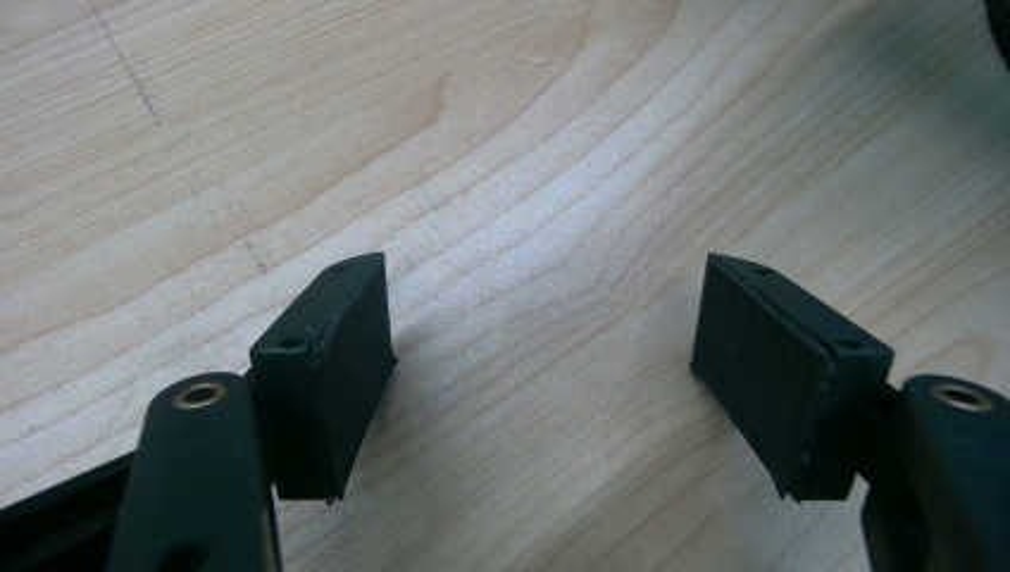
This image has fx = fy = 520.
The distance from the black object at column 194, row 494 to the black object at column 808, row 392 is 9 cm.
